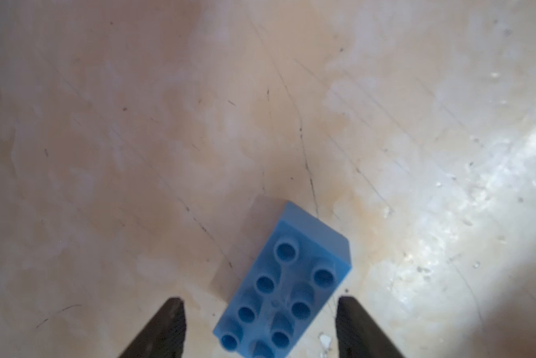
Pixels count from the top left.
Laterally, the blue brick at x=282, y=287 lies away from the gripper tips by 0.01 metres right.
